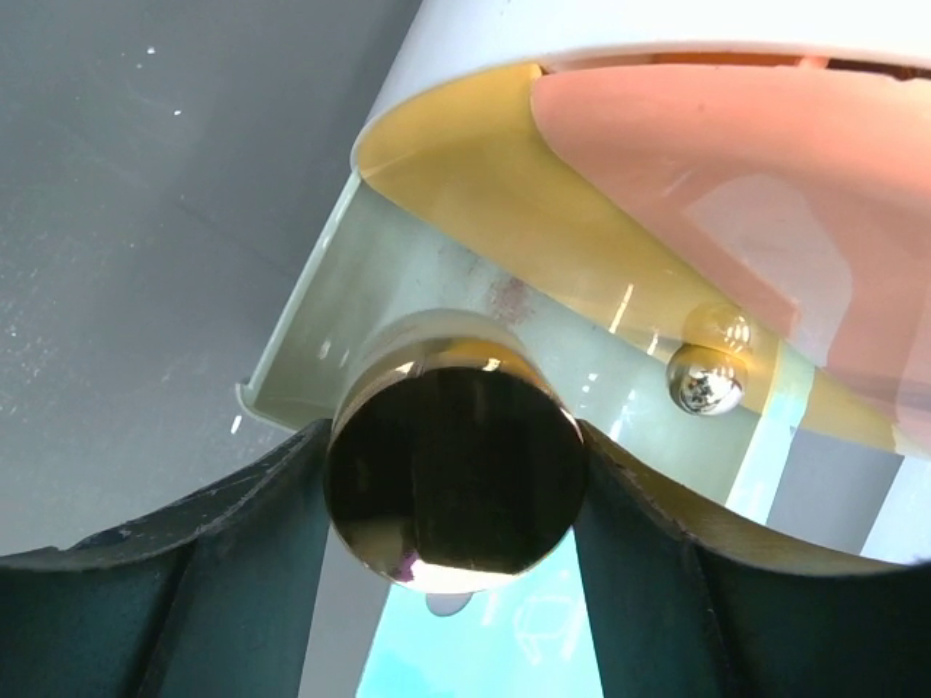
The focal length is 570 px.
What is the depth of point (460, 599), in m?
0.311
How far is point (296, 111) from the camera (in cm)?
23.0
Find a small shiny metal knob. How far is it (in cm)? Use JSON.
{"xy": [706, 378], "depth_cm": 16.4}
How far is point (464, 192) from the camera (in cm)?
12.6
